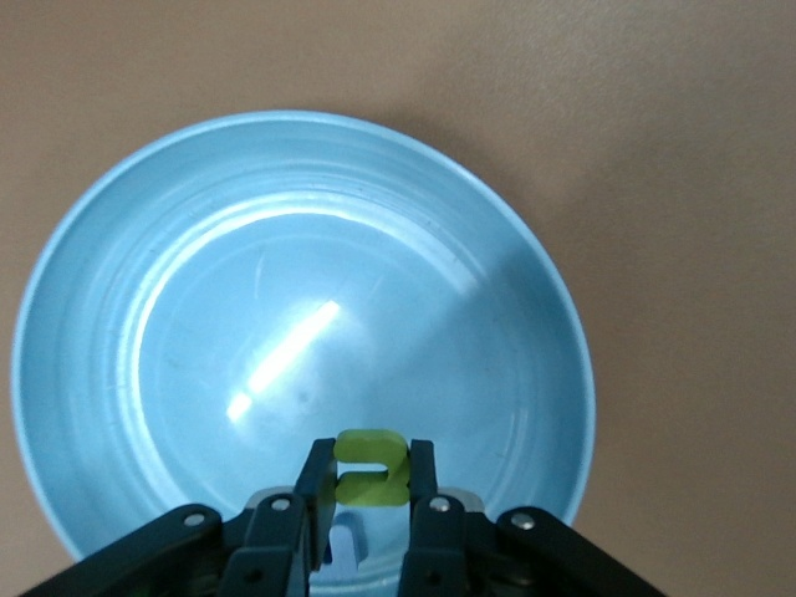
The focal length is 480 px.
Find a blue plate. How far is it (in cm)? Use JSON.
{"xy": [148, 250], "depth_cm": 17.5}
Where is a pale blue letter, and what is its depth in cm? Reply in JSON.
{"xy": [346, 546], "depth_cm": 18.5}
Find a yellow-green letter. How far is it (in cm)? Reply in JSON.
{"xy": [372, 444], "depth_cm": 14.2}
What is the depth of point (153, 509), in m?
0.190
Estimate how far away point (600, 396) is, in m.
0.179
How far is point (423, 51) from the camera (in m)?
0.166
